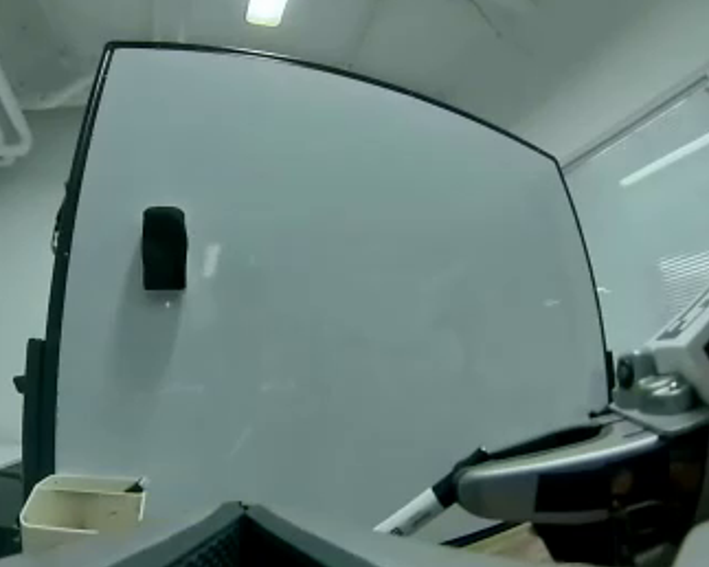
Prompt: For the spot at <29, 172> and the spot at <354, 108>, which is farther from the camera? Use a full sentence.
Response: For the spot at <29, 172> versus the spot at <354, 108>, the deeper object is the spot at <29, 172>.

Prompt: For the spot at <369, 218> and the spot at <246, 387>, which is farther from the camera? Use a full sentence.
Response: For the spot at <369, 218> versus the spot at <246, 387>, the deeper object is the spot at <369, 218>.

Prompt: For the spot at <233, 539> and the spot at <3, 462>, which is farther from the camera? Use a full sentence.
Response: For the spot at <233, 539> versus the spot at <3, 462>, the deeper object is the spot at <3, 462>.

